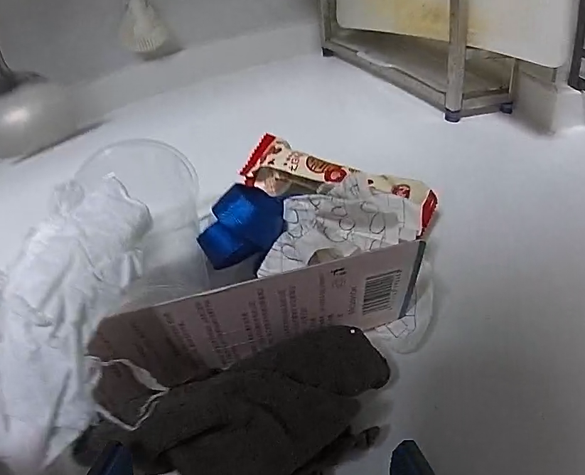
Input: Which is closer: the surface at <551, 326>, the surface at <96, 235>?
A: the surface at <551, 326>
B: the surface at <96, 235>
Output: B
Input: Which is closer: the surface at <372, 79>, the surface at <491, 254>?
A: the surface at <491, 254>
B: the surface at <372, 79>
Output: A
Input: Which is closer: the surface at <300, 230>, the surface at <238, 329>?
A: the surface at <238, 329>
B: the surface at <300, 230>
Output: A
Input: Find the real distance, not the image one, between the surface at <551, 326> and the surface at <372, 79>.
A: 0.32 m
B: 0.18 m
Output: A
